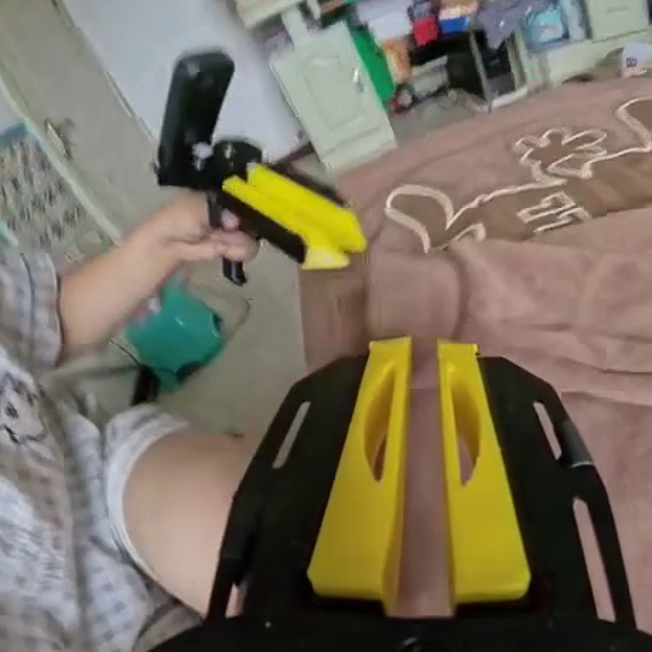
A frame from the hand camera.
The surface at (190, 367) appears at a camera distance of 1.856 m.
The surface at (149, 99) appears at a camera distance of 2.727 m.
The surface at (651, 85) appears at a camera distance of 0.437 m.
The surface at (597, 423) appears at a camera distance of 0.201 m.
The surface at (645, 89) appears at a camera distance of 0.436 m.
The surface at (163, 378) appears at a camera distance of 1.853 m.
